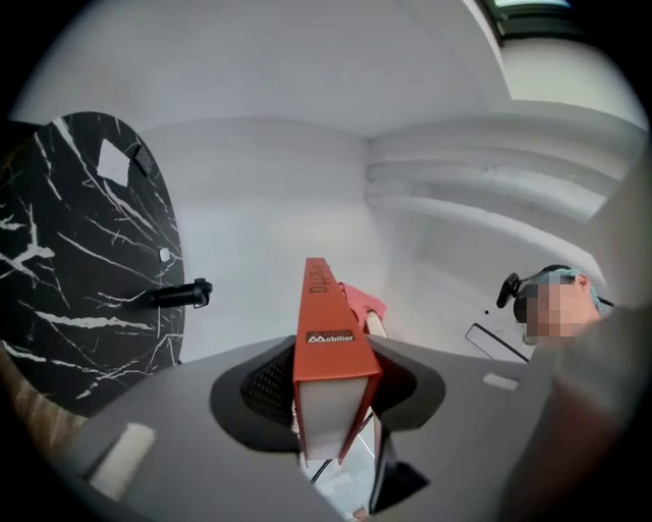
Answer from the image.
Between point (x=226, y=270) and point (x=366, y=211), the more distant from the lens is point (x=366, y=211).
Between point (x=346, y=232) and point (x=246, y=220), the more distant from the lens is point (x=346, y=232).
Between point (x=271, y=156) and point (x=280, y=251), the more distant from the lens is point (x=280, y=251).
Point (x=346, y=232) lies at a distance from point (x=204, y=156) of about 45.9 inches.
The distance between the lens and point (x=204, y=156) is 25.8 inches.
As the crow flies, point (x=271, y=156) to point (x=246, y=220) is 17.5 inches.
